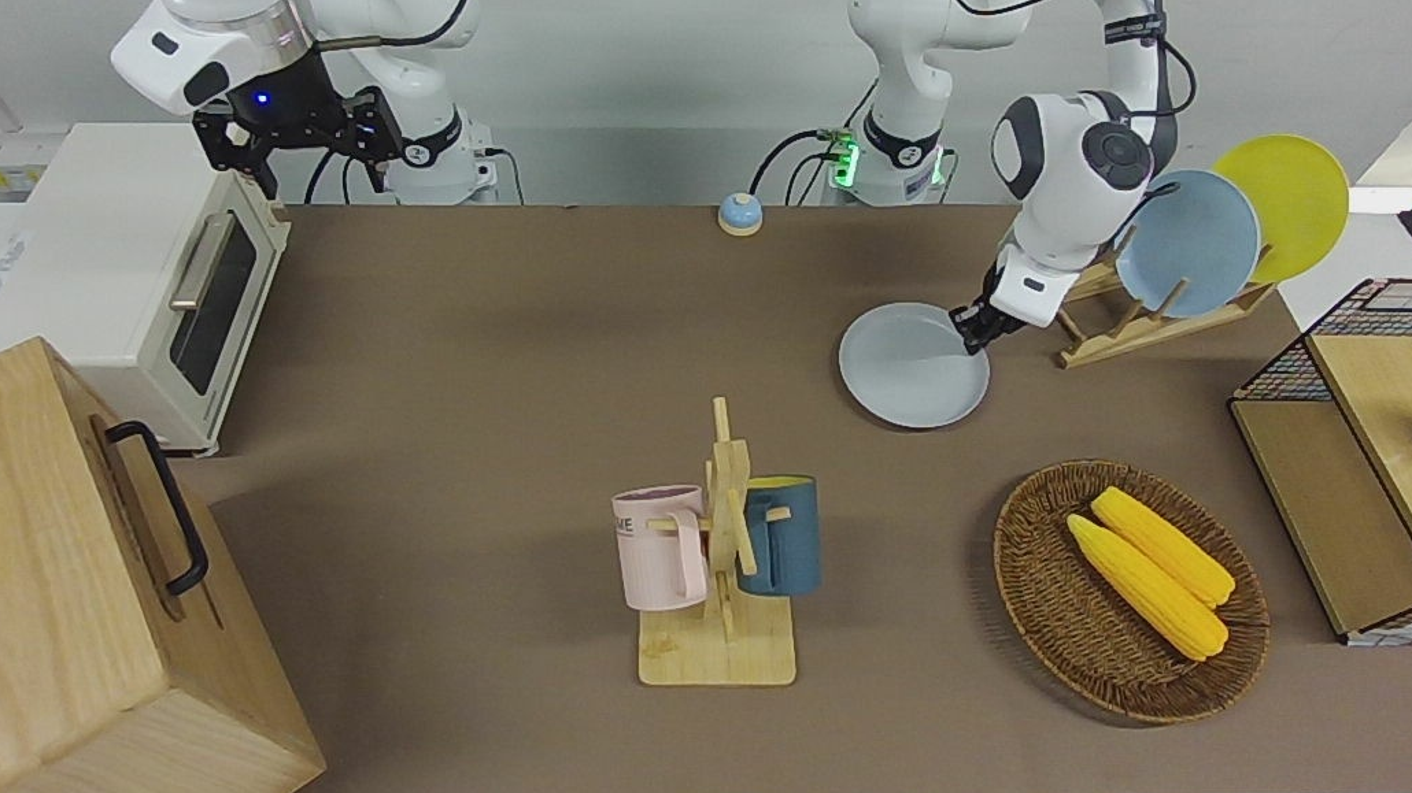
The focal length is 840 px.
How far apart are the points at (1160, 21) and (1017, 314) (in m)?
0.326
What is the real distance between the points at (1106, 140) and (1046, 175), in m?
0.064
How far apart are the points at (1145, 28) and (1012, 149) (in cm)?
17.7
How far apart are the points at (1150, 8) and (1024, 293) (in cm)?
30.9
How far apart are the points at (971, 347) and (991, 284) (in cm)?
13.3
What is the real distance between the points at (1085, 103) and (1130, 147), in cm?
9.8
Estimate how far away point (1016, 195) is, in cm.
87.7
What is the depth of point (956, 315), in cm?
100.4
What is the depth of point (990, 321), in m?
1.004
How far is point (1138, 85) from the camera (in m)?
0.871
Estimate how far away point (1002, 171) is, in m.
0.889
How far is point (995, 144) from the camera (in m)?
0.906
